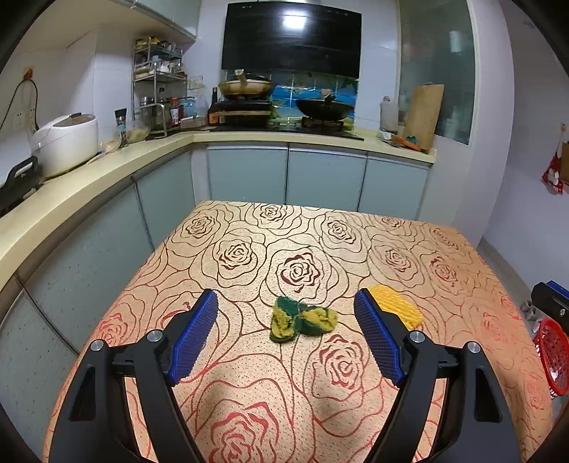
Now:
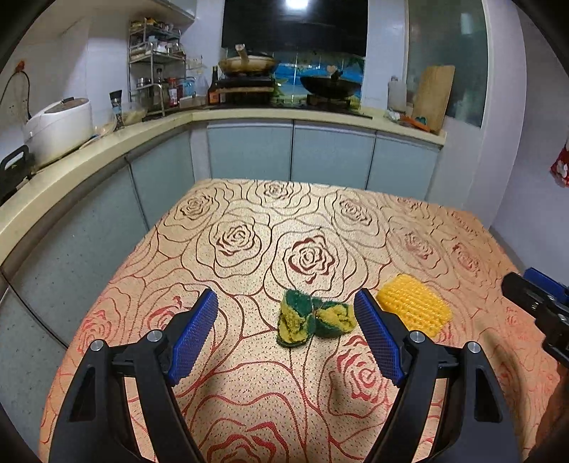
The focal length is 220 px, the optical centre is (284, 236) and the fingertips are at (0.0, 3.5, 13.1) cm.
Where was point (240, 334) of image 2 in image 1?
[240, 332]
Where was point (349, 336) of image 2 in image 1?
[329, 335]
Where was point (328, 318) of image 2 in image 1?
[310, 318]
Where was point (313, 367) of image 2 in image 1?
[299, 358]
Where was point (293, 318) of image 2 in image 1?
[282, 317]
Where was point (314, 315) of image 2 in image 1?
[300, 315]
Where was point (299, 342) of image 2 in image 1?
[288, 337]
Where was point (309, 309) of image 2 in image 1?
[296, 311]
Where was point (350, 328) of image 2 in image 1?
[330, 328]
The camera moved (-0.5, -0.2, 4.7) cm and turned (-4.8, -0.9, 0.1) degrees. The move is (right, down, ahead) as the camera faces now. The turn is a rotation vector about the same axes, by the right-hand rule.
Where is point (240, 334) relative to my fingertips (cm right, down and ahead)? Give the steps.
In image 1: (240, 332)
Lens distortion: small
With the camera's turn undone = (240, 332) rotated by (4.8, 0.9, -0.1) degrees = (245, 311)
Parallax in y = 311 - 334 = -23 px
Pixels from centre = 311 - 236 = 75 px
Depth = (focal length · move down - pixels from centre · move ahead) / parallax = (220 · (-0.2) - 75 · 4.7) / (-23) = (-44 - 352.5) / (-23) = -396.5 / (-23) = 17.2 cm
Right of the camera ≈ -3.7 cm
Down from the camera ≈ 8.4 cm
From the fingertips = (right, down, depth) - fingertips = (-3.7, 8.4, 17.2) - (0.0, 3.5, 13.1) = (-3.7, 4.9, 4.1) cm
If I closed now, would that point be between the fingertips? no
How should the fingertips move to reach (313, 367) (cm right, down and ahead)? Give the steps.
In image 1: (299, 358)
Lens distortion: large, but it mostly cancels out here
With the camera's turn undone = (299, 358) rotated by (4.8, 0.9, -0.1) degrees = (302, 335)
Parallax in y = 335 - 367 = -32 px
Pixels from centre = 335 - 236 = 99 px
Depth = (focal length · move down - pixels from centre · move ahead) / parallax = (220 · (-0.2) - 99 · 4.7) / (-32) = (-44 - 465.3) / (-32) = -509.3 / (-32) = 15.9 cm
Right of the camera ≈ 2.4 cm
Down from the camera ≈ 10.8 cm
From the fingertips = (right, down, depth) - fingertips = (2.4, 10.8, 15.9) - (0.0, 3.5, 13.1) = (2.4, 7.3, 2.8) cm
If I closed now, would that point be between the fingertips? no
